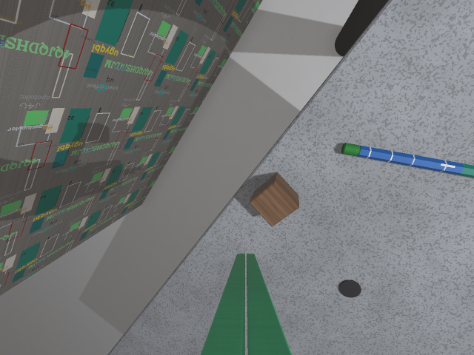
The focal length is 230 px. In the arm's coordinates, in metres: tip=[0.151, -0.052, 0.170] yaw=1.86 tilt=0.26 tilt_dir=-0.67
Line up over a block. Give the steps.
Block: at (275, 200)
Spot straight below the gripper: (266, 198)
Offset right in the picture ≈ 0.008 m
Offset up in the picture ≈ 0.000 m
Picture right, in the arm's axes = (cos(yaw), sin(yaw)) = (cos(1.86), sin(1.86)) = (-0.285, 0.958)
Picture up, in the arm's axes = (-sin(yaw), cos(yaw)) = (-0.958, -0.285)
Move = offset right × picture right + offset up × picture up = 0.008 × (-0.285, 0.958) + 0.000 × (-0.958, -0.285) = (-0.002, 0.008) m
New position = tip + move = (0.151, -0.052) + (-0.002, 0.008) = (0.149, -0.044) m
Length of the move = √((-0.002)² + 0.008²) = 0.008 m
Lined up before moving (within 0.02 m)? 0.008 < 0.02, so yes
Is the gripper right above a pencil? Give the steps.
Pencil: at (409, 160)
Spot straight below the gripper: (266, 198)
Offset right in the picture ≈ 0.125 m
Offset up in the picture ≈ 0.038 m
Picture right, in the arm's axes = (cos(yaw), sin(yaw)) = (cos(1.86), sin(1.86)) = (-0.285, 0.958)
Picture up, in the arm's axes = (-sin(yaw), cos(yaw)) = (-0.958, -0.285)
Move = offset right × picture right + offset up × picture up = 0.125 × (-0.285, 0.958) + 0.038 × (-0.958, -0.285) = (-0.072, 0.109) m
New position = tip + move = (0.151, -0.052) + (-0.072, 0.109) = (0.079, 0.057) m
Length of the move = √((-0.072)² + 0.109²) = 0.131 m
Lined up (within 0.02 m)? 0.131 ≥ 0.02, so no
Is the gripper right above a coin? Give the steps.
Coin: at (349, 288)
Spot straight below the gripper: (266, 198)
Offset right in the picture ≈ 0.096 m
Offset up in the picture ≈ -0.118 m
Picture right, in the arm's axes = (cos(yaw), sin(yaw)) = (cos(1.86), sin(1.86)) = (-0.285, 0.958)
Picture up, in the arm's axes = (-sin(yaw), cos(yaw)) = (-0.958, -0.285)
Move = offset right × picture right + offset up × picture up = 0.096 × (-0.285, 0.958) + (-0.118) × (-0.958, -0.285) = (0.086, 0.126) m
New position = tip + move = (0.151, -0.052) + (0.086, 0.126) = (0.237, 0.074) m
Length of the move = √(0.086² + 0.126²) = 0.153 m
Lined up (within 0.02 m)? 0.153 ≥ 0.02, so no
